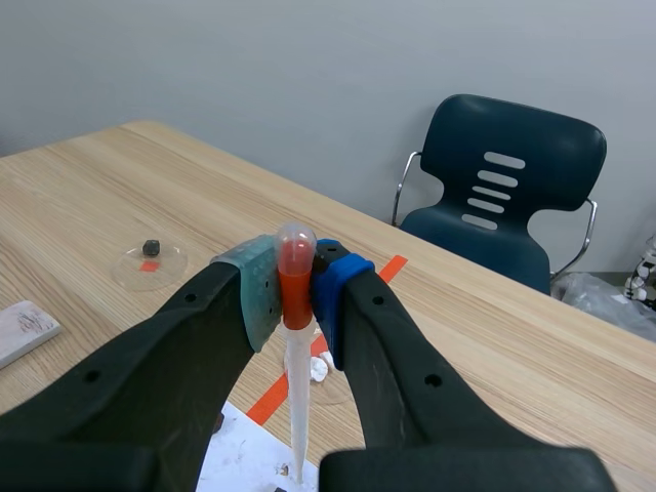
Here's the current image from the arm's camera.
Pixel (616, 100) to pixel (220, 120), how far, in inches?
44.8 inches
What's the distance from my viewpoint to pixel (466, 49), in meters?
1.037 meters
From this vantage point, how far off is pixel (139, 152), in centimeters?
75.8 centimeters
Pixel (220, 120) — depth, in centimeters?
113.9 centimeters
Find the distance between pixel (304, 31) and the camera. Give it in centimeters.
99.5 centimeters
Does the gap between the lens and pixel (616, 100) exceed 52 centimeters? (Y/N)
Y
